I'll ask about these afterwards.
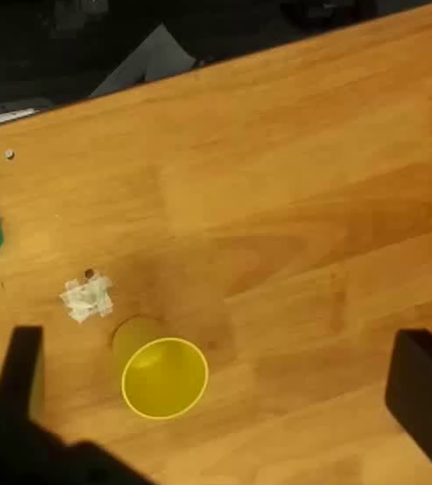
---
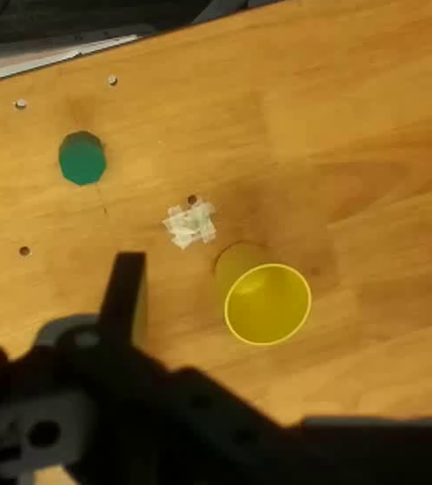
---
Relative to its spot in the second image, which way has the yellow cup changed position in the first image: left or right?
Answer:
left
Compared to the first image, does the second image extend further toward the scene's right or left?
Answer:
left
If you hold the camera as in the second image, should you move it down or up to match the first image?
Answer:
up
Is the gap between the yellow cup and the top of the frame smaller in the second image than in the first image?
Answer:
yes
